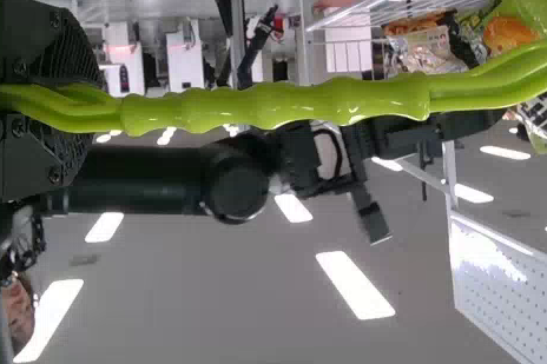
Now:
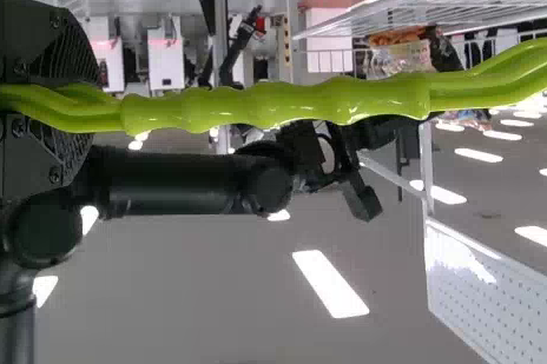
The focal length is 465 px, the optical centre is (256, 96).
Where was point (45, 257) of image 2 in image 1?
moved
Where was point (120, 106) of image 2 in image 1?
moved
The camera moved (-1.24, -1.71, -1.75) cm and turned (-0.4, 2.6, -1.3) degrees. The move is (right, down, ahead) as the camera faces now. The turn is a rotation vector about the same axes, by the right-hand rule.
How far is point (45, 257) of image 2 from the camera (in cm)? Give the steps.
In image 1: it moved, so can't triangulate
Estimated depth ≈ 45.3 cm
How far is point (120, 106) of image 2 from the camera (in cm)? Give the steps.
In image 1: it moved, so can't triangulate
Estimated depth ≈ 13.9 cm
